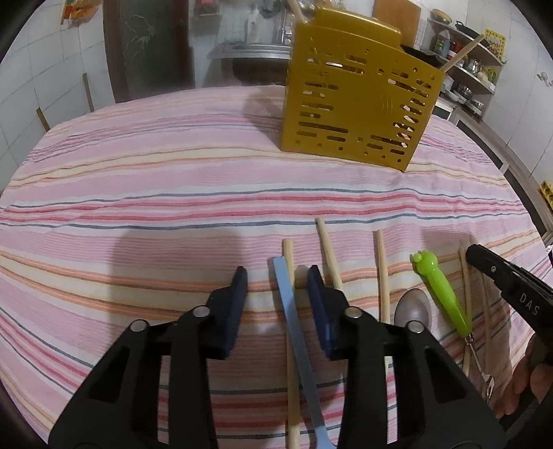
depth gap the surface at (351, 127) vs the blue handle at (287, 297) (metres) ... 0.07
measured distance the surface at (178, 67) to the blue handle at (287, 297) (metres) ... 1.59
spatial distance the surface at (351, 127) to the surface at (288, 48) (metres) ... 1.08
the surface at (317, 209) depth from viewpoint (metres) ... 0.16
